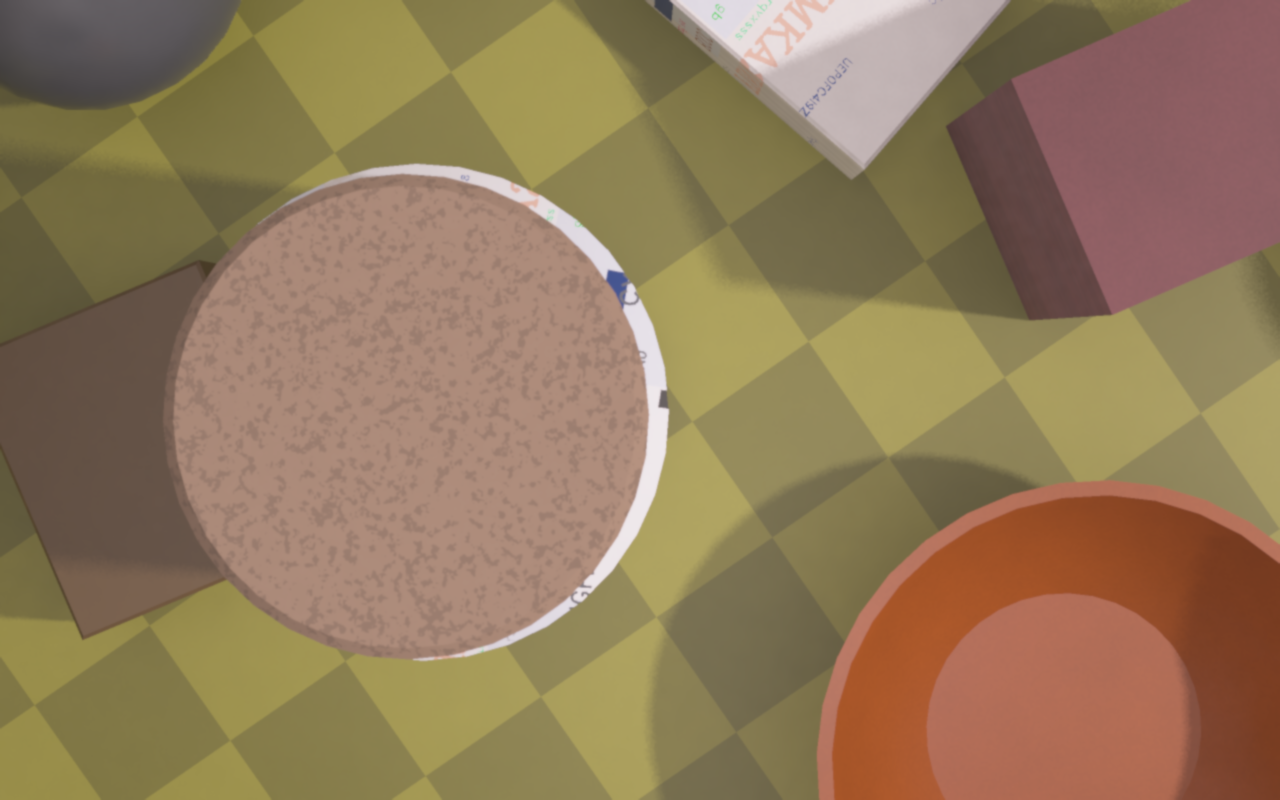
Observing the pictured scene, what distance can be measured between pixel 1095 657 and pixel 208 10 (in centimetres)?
22.8

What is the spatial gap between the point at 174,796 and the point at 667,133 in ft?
0.591

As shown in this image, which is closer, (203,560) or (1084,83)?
(1084,83)

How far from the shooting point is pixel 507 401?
0.916 ft

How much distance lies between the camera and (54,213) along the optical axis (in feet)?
1.342

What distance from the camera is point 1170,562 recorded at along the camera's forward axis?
39.6cm

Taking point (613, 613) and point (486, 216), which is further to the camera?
point (613, 613)

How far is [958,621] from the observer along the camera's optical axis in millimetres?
404

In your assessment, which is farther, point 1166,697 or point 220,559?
point 1166,697

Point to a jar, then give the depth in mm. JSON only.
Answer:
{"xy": [416, 413], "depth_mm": 279}

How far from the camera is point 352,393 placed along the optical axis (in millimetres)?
279

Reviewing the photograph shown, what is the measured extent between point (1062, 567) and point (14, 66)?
235 millimetres

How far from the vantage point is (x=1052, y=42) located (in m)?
0.408

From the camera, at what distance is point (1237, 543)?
37.9cm

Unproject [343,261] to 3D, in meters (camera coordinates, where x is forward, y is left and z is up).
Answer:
(0.279, 0.044, 0.020)

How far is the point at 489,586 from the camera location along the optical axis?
0.280 meters

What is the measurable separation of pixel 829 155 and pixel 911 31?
0.108 ft

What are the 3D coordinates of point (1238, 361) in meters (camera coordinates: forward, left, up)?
(0.410, -0.130, 0.008)
